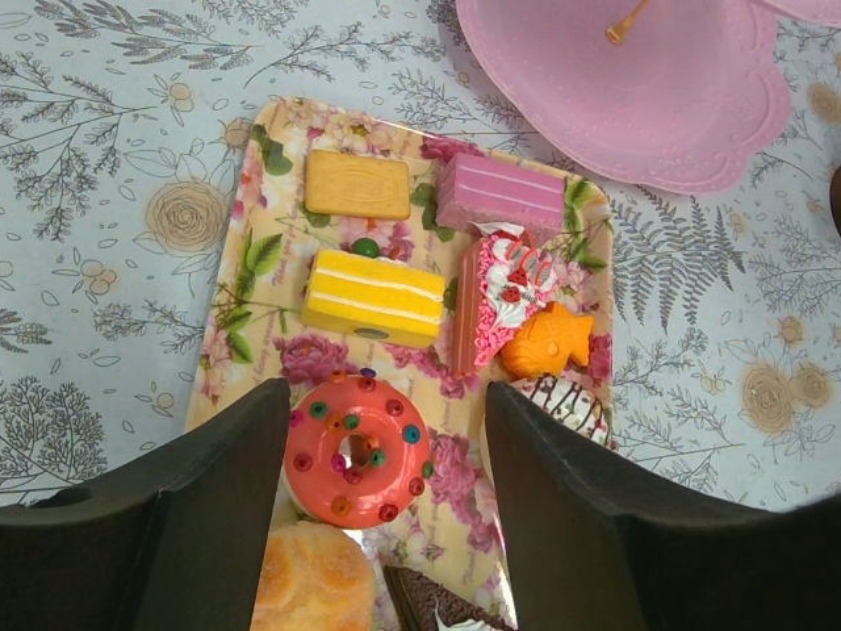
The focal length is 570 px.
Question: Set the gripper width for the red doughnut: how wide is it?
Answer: 0.064 m

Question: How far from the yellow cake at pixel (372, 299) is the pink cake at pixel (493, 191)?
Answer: 0.093 m

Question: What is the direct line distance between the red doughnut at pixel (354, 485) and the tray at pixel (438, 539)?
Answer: 0.062 m

